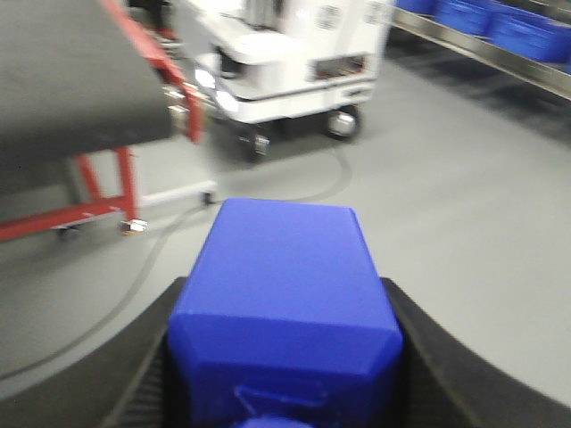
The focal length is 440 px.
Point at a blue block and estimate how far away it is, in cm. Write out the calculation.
Location: (284, 329)
Opposite edges: (173, 312), (393, 313)
Span in the image = √((393 - 173)² + (313 - 312)²) = 220 px
Real span ≈ 4.6 cm
Depth = focal length × real span / span in the image = 440 × 4.6 / 220 = 9.2 cm
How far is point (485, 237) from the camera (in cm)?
174.2
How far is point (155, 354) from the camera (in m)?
0.084
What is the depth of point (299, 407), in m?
0.087
